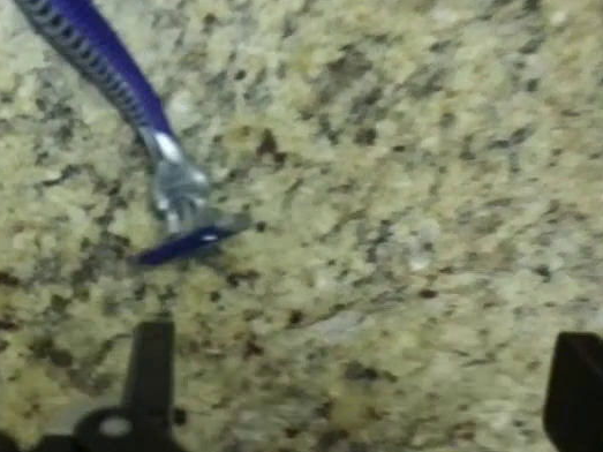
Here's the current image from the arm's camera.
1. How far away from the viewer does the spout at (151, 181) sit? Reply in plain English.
I can't see the spout here.
2. Find the distance between the razor at (84, 38) and the camera. Reply in plain English.
Around 239 mm.
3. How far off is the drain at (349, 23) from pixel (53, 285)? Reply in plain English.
I can't find the drain in this picture.
